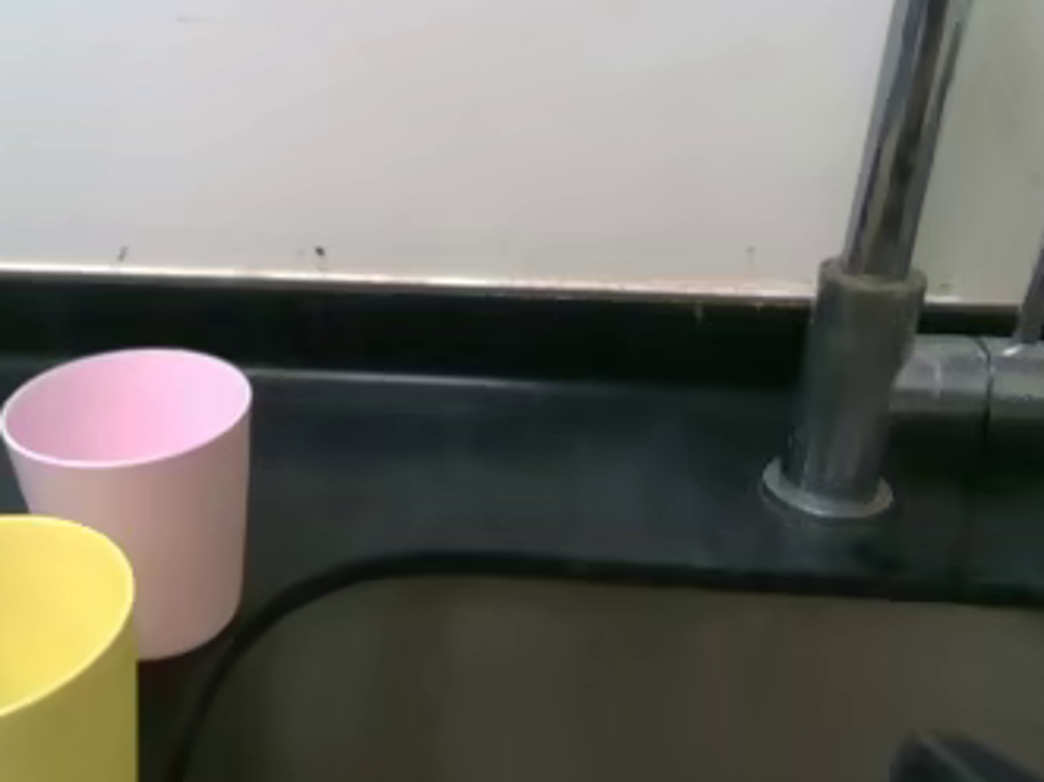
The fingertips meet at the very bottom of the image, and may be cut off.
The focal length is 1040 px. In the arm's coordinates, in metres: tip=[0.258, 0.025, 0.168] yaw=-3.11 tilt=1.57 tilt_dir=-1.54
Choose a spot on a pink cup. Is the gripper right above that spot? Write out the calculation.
Pink cup: at (134, 490)
Going straight down, the gripper lands: below the image
Error right in the image: about -0.077 m
Error up in the image: about 0.180 m
Image right, in the arm's axes = (cos(yaw), sin(yaw)) = (cos(-3.11), sin(-3.11)) = (-1.000, -0.032)
Image up, in the arm's axes = (-sin(yaw), cos(yaw)) = (0.032, -1.000)
Move = error right * image right + error up * image up = -0.077 * (-1.000, -0.032) + 0.180 * (0.032, -1.000) = (0.083, -0.178) m
New position = tip + move = (0.258, 0.025) + (0.083, -0.178) = (0.341, -0.153) m
Length of the move = sqrt(0.083^2 + (-0.178)^2) = 0.196 m
Lined up (within 0.02 m)? 0.196 >= 0.02, so no
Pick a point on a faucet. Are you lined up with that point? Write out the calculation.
Faucet: at (891, 197)
Going straight down, the gripper lands: below the image
Error right in the image: about 0.172 m
Error up in the image: about 0.281 m
Image right, in the arm's axes = (cos(yaw), sin(yaw)) = (cos(-3.11), sin(-3.11)) = (-1.000, -0.032)
Image up, in the arm's axes = (-sin(yaw), cos(yaw)) = (0.032, -1.000)
Move = error right * image right + error up * image up = 0.172 * (-1.000, -0.032) + 0.281 * (0.032, -1.000) = (-0.163, -0.287) m
New position = tip + move = (0.258, 0.025) + (-0.163, -0.287) = (0.095, -0.262) m
Length of the move = sqrt((-0.163)^2 + (-0.287)^2) = 0.330 m
Lined up (within 0.02 m)? 0.330 >= 0.02, so no
